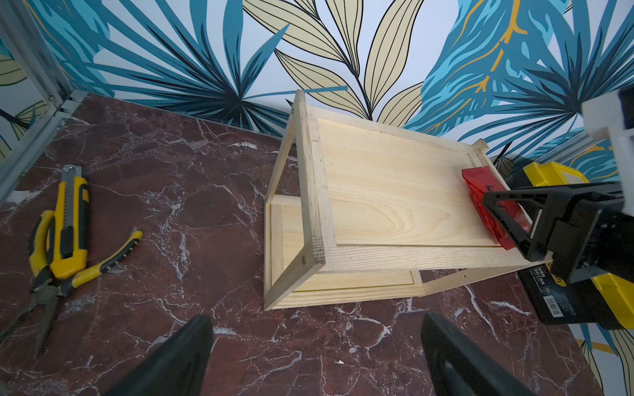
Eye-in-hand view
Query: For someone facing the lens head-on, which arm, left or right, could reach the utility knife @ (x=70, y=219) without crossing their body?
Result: right
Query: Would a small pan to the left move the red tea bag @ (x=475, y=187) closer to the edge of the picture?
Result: yes
